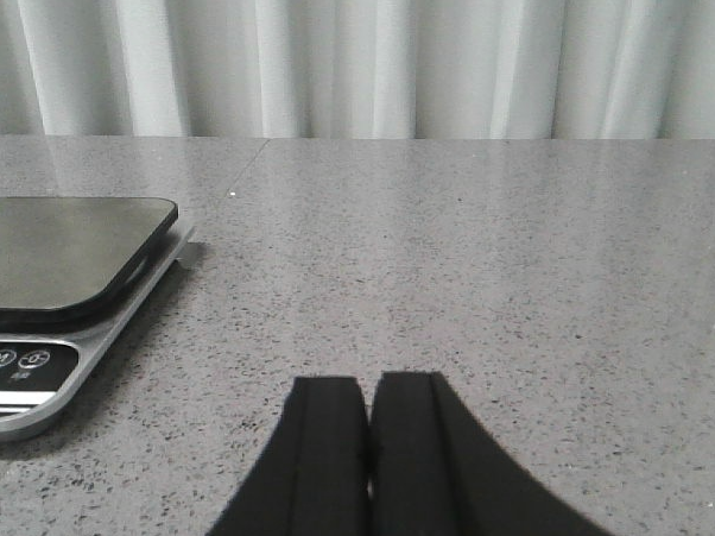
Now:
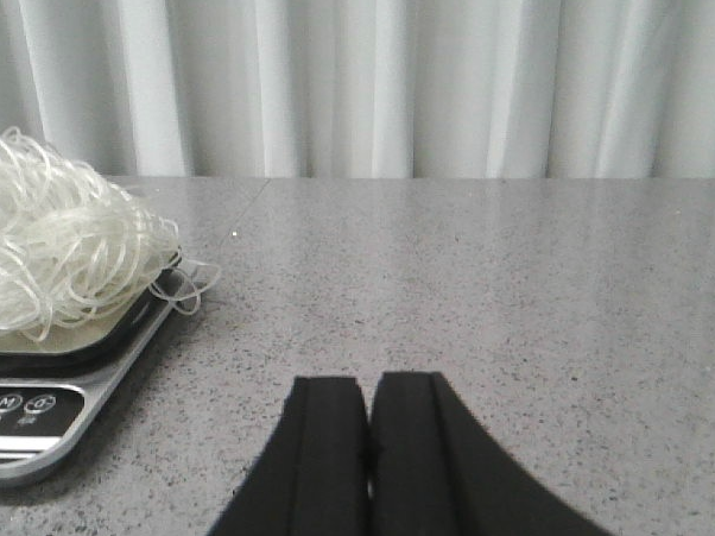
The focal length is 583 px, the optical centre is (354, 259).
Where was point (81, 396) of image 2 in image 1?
[76, 351]
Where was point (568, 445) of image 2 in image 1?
[571, 401]
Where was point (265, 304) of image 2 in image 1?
[264, 263]
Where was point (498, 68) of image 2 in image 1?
[503, 24]
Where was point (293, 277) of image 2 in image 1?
[293, 237]
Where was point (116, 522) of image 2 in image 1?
[114, 475]
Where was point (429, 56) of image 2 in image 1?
[432, 11]
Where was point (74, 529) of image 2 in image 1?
[70, 482]
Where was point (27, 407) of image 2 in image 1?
[21, 362]
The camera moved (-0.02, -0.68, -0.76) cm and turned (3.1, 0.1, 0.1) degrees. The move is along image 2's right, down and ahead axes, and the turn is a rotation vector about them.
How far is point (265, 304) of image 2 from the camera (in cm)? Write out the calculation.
In image 1: (264, 263)
Lens distortion: small
Without the rotation = (264, 263) rotated by (-3.1, -0.1, -0.1) degrees = (263, 295)
Disparity in y = 295 - 304 = -9 px, too small to triangulate
Estimated depth: about 39.2 cm
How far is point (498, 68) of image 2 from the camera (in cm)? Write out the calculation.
In image 1: (503, 24)
Lens distortion: small
Without the rotation = (503, 24) rotated by (-3.1, -0.1, -0.1) degrees = (499, 60)
Disparity in y = 60 - 68 = -8 px, too small to triangulate
Estimated depth: about 67.2 cm
